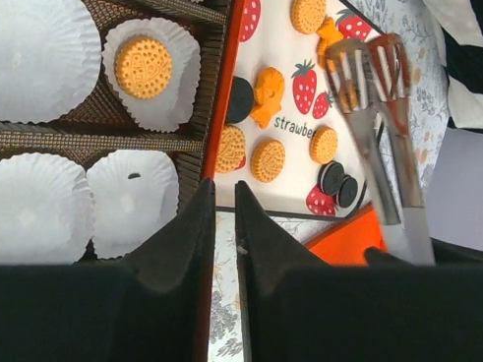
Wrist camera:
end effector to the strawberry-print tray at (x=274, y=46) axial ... 27.7 cm
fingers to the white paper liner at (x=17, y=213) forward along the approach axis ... 6.3 cm
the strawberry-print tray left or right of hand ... Right
